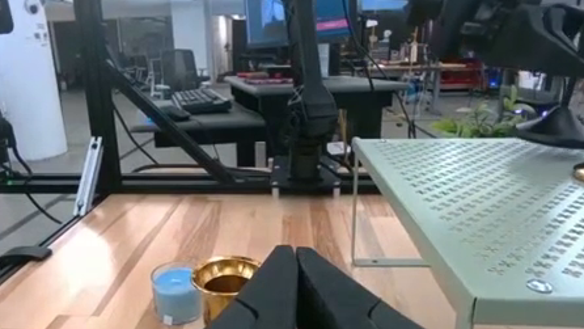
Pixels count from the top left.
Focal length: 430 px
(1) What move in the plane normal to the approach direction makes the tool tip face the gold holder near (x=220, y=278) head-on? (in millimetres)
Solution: 27 to the left, 48 down
